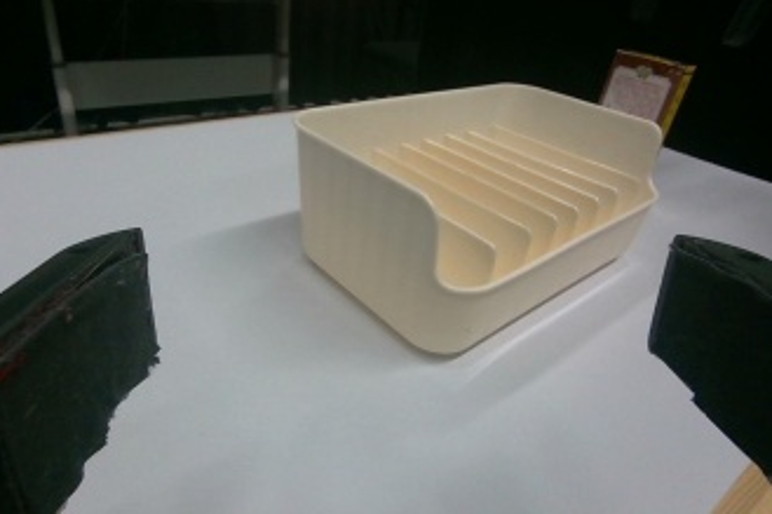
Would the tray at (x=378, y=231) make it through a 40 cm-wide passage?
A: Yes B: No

A: Yes

